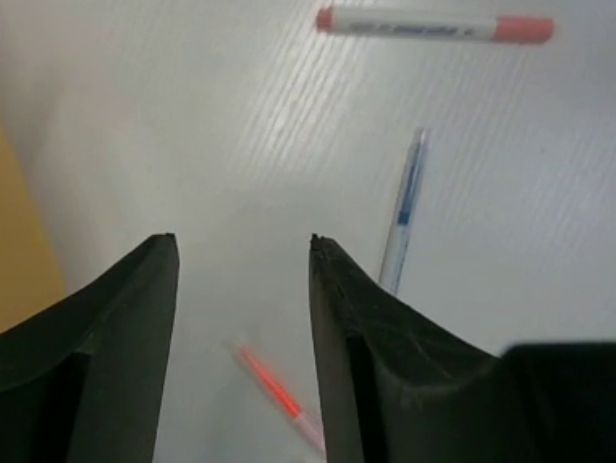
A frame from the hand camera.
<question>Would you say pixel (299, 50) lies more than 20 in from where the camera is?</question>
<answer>Nope.</answer>
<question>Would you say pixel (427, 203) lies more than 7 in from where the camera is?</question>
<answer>Yep.</answer>
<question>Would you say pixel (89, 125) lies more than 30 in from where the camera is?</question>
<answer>Nope.</answer>
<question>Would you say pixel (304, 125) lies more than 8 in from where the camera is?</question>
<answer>Yep.</answer>
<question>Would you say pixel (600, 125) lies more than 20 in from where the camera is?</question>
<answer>Nope.</answer>
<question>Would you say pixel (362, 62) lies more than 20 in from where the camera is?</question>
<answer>Nope.</answer>
